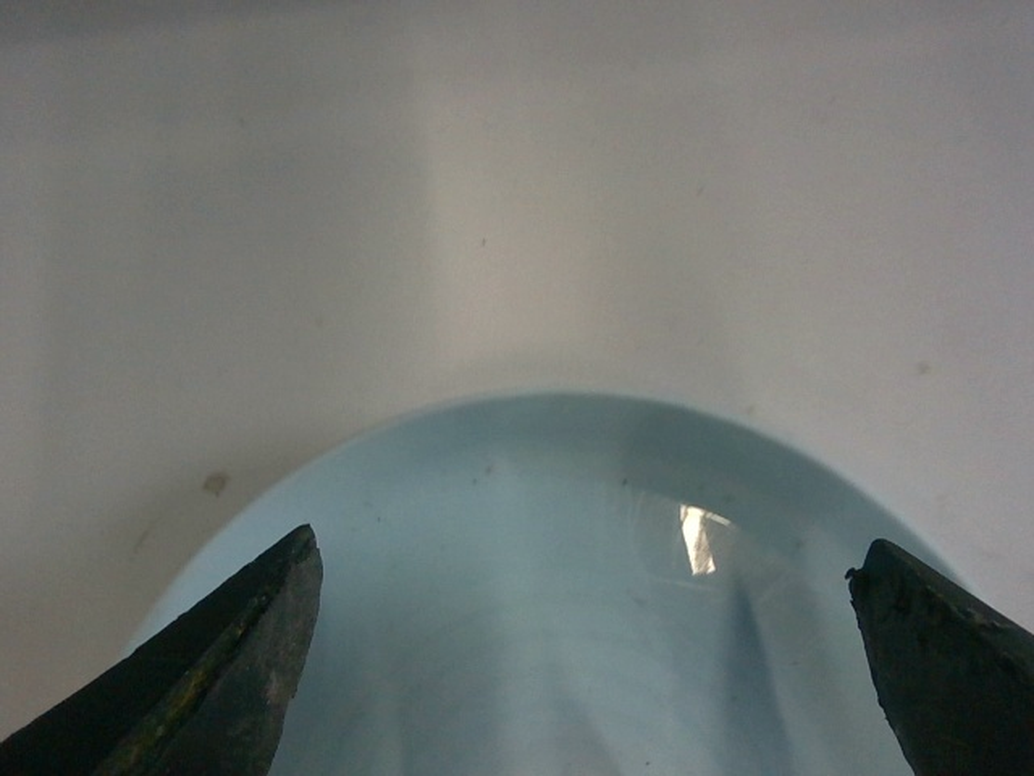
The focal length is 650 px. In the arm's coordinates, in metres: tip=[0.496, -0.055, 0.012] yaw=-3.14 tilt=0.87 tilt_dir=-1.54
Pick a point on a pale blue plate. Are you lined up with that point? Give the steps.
Pale blue plate: pixel (532, 566)
Spot straight below the gripper: (575, 569)
Offset right in the picture ≈ -0.009 m
Offset up in the picture ≈ 0.000 m
Picture right, in the arm's axes = (cos(yaw), sin(yaw)) = (cos(-3.14), sin(-3.14)) = (-1.000, -0.002)
Picture up, in the arm's axes = (-sin(yaw), cos(yaw)) = (0.002, -1.000)
Move = offset right × picture right + offset up × picture up = -0.009 × (-1.000, -0.002) + 0.000 × (0.002, -1.000) = (0.009, 0.000) m
Goal = tip + move = (0.496, -0.055) + (0.009, 0.000) = (0.505, -0.055) m
Distance to move = √(0.009² + 0.000²) = 0.009 m
Lined up (within 0.02 m)? 0.009 < 0.02, so yes
